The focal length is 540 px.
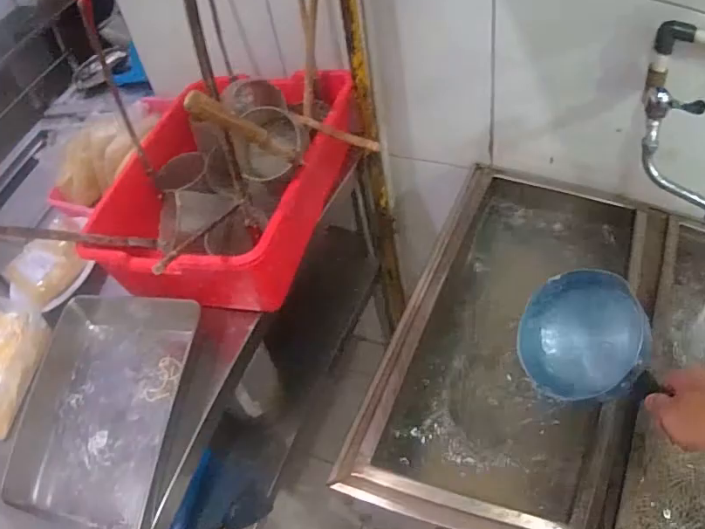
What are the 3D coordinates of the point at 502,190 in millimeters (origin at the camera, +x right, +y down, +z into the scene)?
(258, -132, 910)

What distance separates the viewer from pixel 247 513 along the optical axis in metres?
0.898

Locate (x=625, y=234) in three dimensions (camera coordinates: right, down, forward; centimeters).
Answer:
(45.9, -6.1, 83.3)

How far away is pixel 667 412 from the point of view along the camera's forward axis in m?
0.408

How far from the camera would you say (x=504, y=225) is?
90.4cm

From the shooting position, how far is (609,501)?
21.16 inches

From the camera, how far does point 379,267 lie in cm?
120.8

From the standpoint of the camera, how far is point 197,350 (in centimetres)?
72.0

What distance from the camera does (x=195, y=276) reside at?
0.704 metres

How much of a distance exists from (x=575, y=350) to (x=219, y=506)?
683mm

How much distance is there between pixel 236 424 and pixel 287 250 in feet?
1.291

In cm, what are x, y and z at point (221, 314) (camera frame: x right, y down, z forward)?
(-19.2, 6.7, 76.2)

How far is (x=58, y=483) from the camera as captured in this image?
0.662 metres

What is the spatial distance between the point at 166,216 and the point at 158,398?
0.278m

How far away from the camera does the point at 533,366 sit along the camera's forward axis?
635mm
